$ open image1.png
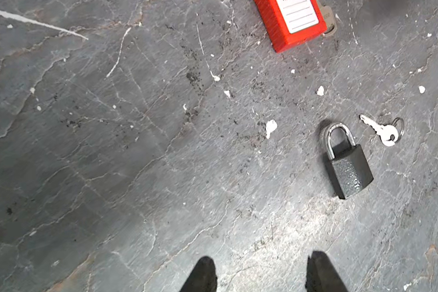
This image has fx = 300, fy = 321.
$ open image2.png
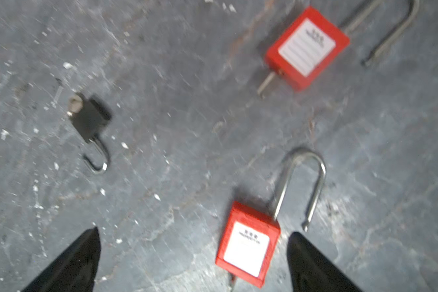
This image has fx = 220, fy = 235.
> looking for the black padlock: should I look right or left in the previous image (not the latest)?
right
